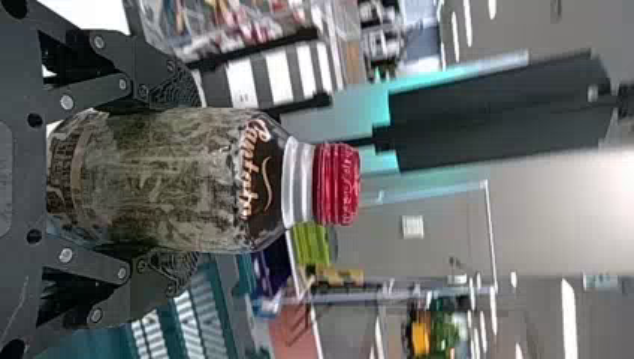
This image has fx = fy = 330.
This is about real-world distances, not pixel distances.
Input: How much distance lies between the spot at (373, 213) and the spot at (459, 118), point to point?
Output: I get 1.07 m.
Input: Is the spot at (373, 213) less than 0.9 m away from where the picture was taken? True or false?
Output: false
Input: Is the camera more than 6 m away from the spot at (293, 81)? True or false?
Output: false
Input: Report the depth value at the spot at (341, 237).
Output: The depth is 2.22 m.
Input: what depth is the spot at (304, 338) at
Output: I'd say 3.18 m.
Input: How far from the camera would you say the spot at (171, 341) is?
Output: Estimated at 0.46 m.
